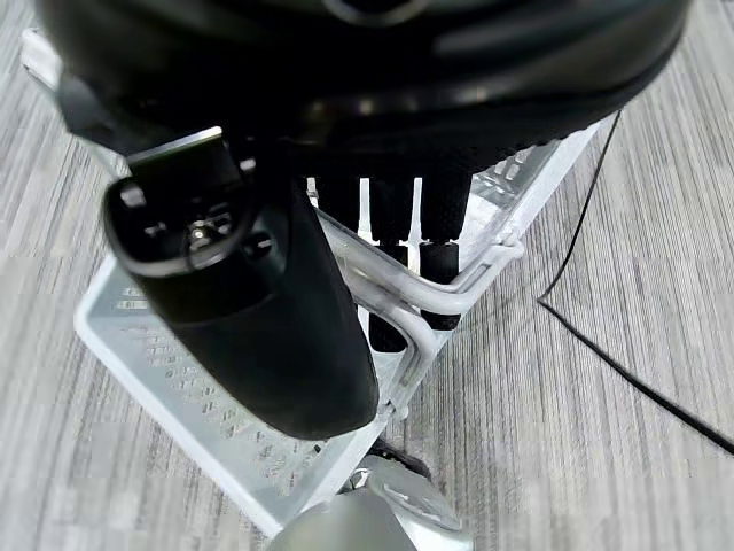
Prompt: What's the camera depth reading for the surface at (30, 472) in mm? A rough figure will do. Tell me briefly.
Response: 600 mm, roughly.

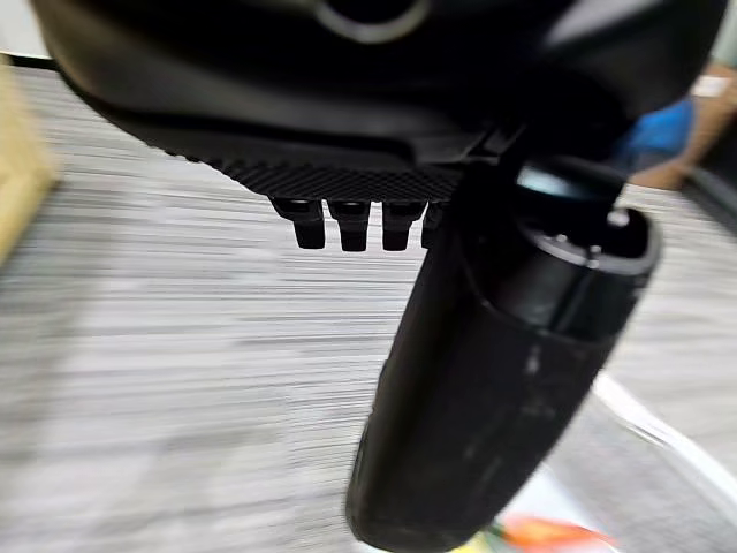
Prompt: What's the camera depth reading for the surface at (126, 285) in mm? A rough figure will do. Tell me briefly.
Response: 864 mm, roughly.

